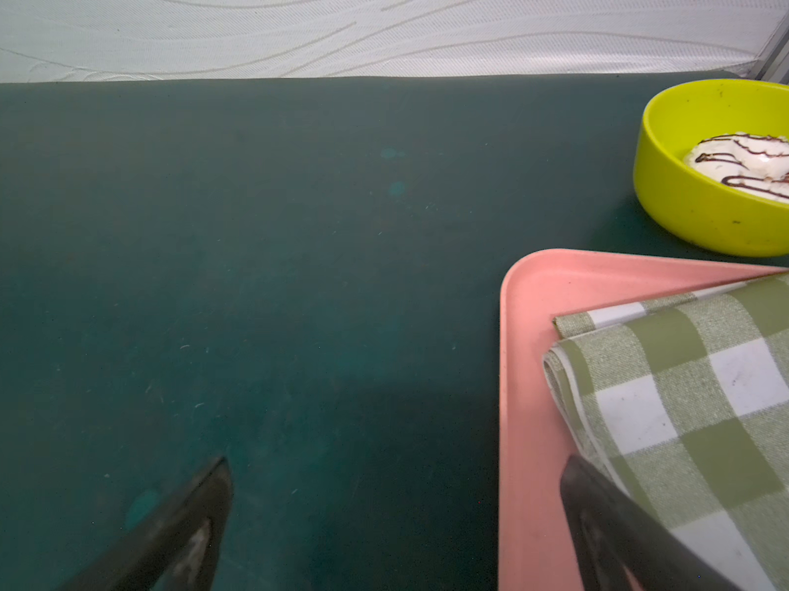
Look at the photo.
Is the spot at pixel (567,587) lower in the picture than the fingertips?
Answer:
yes
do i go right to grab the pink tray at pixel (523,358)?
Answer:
yes
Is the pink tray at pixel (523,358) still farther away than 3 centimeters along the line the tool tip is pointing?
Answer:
yes
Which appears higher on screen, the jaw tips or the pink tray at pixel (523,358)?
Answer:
the pink tray at pixel (523,358)
